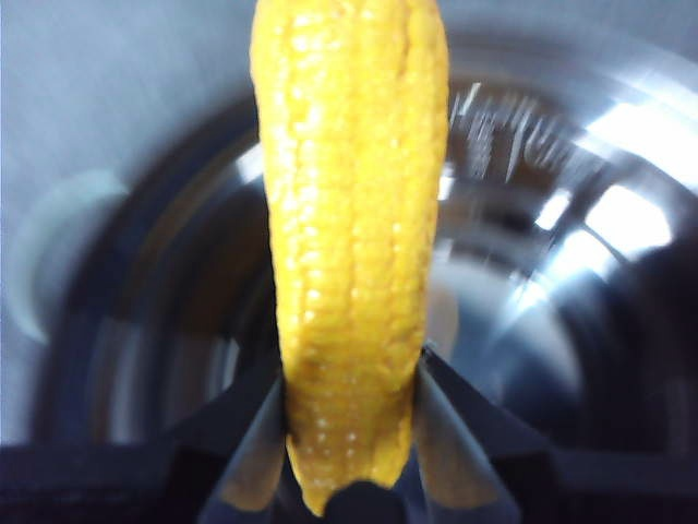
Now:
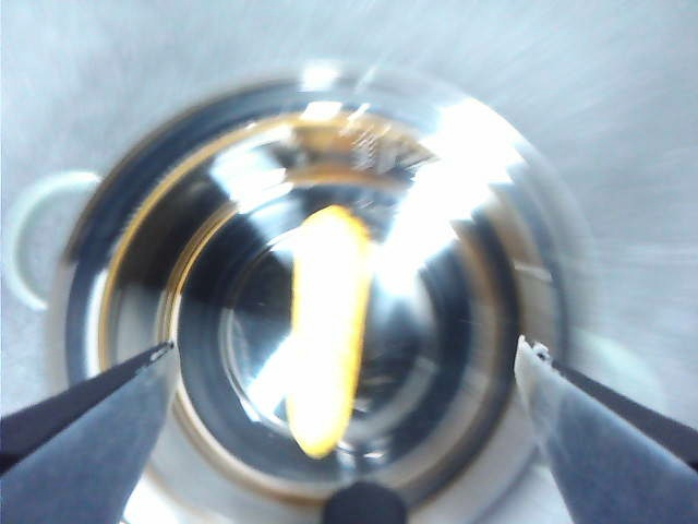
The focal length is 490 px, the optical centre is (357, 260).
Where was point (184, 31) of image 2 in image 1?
hidden
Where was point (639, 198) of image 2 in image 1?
out of view
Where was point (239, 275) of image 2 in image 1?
hidden
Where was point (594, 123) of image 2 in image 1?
out of view
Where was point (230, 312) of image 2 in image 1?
hidden
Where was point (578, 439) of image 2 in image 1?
on the gripper
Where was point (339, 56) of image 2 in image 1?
hidden
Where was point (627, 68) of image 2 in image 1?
out of view
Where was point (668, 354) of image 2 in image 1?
out of view
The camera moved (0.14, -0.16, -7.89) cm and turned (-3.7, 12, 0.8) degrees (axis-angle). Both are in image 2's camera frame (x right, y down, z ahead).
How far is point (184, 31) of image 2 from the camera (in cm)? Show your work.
Match in image 1: hidden, so can't triangulate
Depth ~ 37.2 cm
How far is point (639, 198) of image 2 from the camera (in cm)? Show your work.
Match in image 1: out of view, so can't triangulate
Depth ~ 35.1 cm
